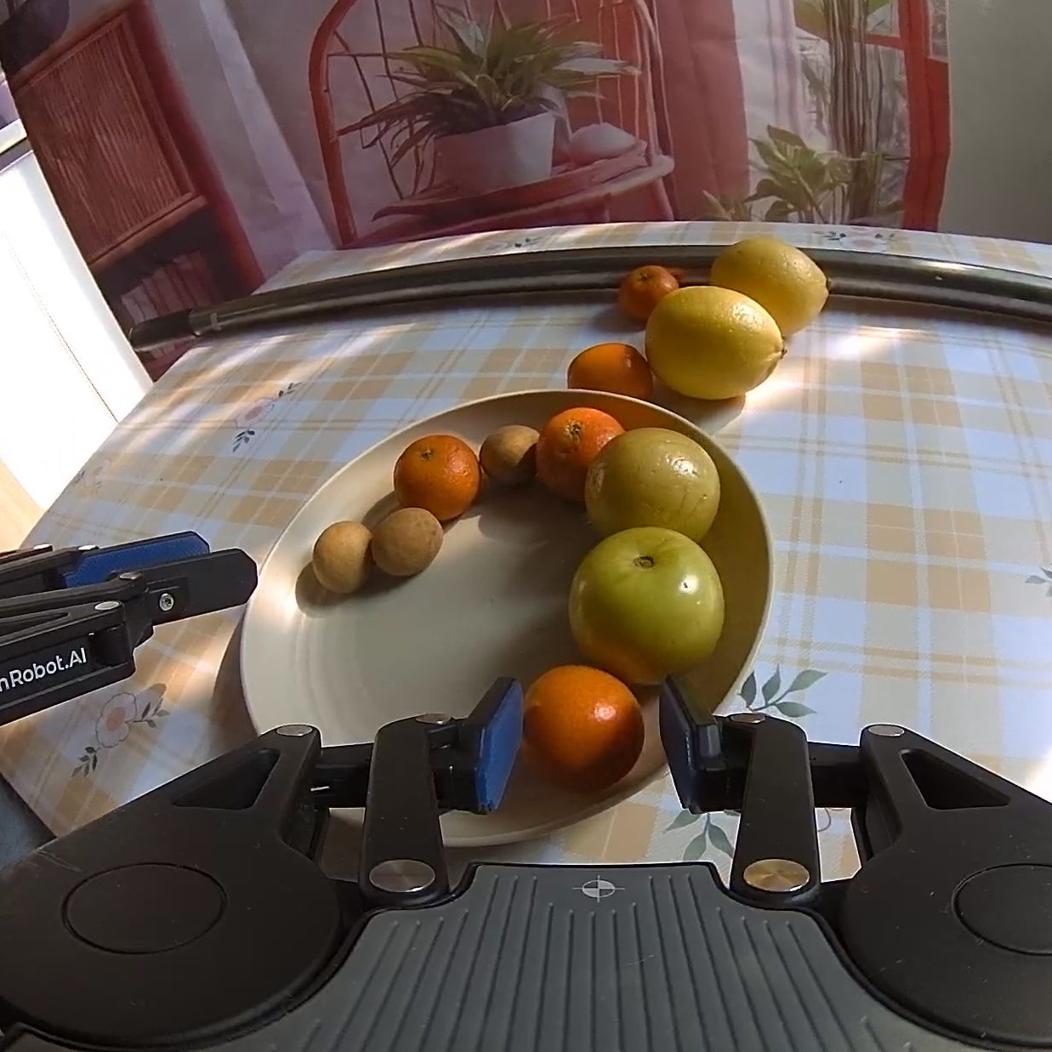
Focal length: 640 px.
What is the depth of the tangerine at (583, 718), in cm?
14.7
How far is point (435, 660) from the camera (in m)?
0.219
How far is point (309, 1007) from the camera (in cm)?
3.8
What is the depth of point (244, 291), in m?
0.635
